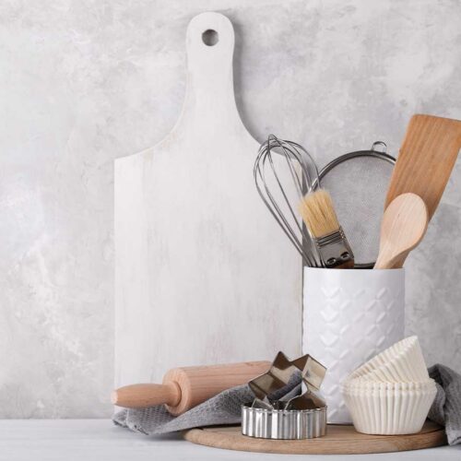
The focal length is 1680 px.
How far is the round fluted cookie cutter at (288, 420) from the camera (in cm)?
130.4
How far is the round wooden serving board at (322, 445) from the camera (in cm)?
130.0
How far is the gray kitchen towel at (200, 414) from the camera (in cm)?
135.8
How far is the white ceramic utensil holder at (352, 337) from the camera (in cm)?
136.0
